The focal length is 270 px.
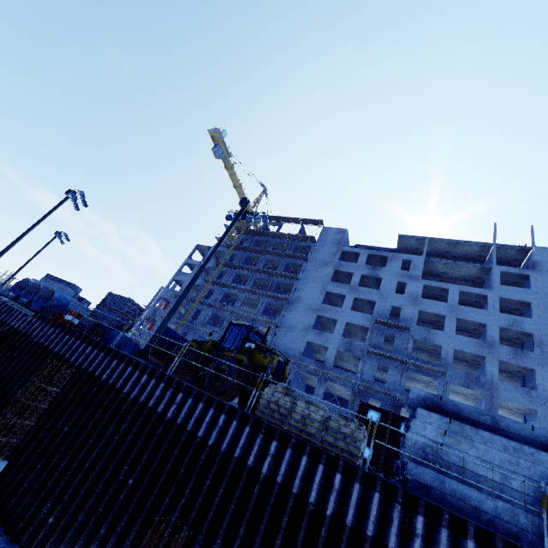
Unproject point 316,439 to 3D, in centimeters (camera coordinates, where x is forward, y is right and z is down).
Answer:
(911, 141, 551)

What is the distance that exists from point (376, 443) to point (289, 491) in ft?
53.7

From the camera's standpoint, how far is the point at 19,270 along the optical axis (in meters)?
37.8

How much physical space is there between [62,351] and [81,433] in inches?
183

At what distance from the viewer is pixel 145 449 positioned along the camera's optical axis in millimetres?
9492

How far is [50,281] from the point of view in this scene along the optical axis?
80.7ft

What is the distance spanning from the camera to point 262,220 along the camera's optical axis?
60.6ft

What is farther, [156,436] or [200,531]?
[156,436]

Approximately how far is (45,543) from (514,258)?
50105 mm

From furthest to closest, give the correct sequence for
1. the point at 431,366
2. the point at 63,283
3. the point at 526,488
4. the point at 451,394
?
the point at 451,394 > the point at 431,366 > the point at 63,283 > the point at 526,488

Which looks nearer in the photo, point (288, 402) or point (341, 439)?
point (341, 439)

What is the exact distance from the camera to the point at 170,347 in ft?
57.9

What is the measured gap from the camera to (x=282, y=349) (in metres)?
36.0

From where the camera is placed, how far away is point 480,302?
115ft

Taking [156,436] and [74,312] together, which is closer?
[156,436]

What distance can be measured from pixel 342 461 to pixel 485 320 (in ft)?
106

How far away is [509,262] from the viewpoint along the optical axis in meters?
38.0

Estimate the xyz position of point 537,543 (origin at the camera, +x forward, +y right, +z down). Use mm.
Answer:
(6293, 6047, 6185)

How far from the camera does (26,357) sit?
13797mm

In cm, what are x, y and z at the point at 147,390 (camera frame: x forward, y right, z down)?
(1072, -494, 457)

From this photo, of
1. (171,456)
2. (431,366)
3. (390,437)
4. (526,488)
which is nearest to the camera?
(526,488)

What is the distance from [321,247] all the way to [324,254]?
63.7 inches

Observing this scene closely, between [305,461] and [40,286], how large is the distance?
20821 millimetres
